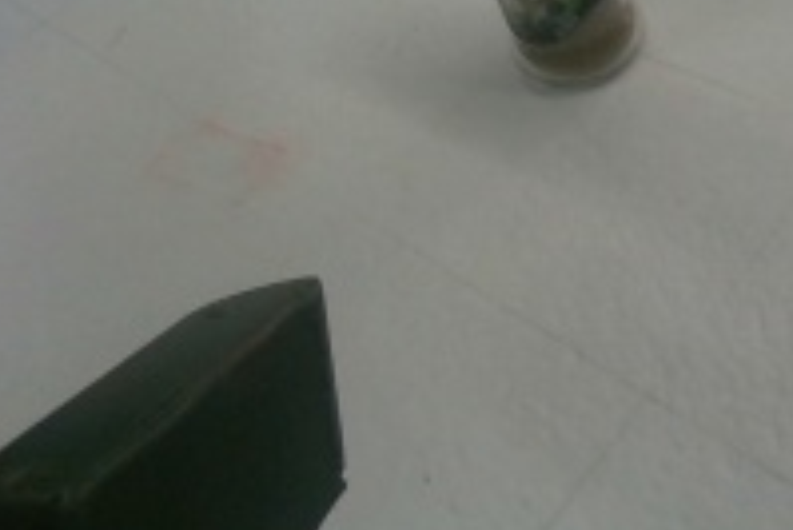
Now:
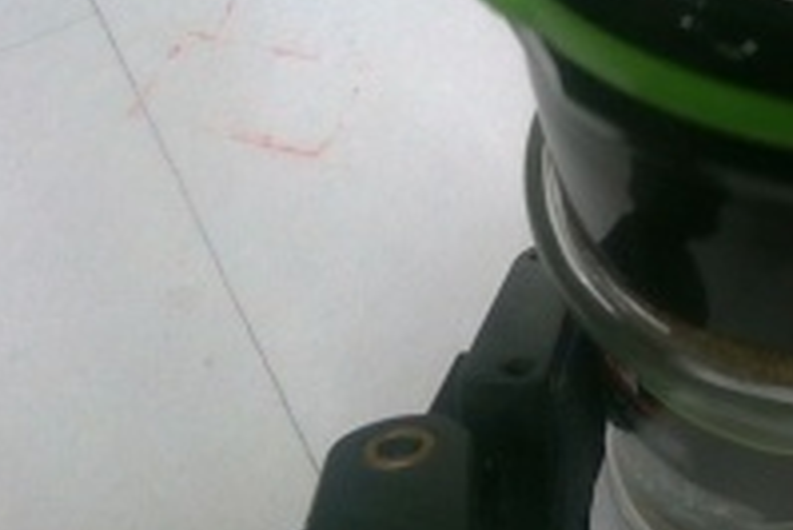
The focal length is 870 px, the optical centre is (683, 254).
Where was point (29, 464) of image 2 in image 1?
[290, 7]
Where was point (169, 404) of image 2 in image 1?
out of view
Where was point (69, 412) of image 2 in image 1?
out of view
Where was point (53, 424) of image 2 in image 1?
out of view
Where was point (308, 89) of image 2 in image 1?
out of view
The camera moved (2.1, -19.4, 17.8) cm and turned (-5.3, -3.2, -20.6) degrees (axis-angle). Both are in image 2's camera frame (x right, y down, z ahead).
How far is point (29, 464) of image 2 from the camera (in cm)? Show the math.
In image 1: (290, 7)
Lens distortion: too large to triangulate
Depth ~ 13.4 cm
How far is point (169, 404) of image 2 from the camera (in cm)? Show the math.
In image 1: out of view, so can't triangulate
Depth ~ 13.8 cm
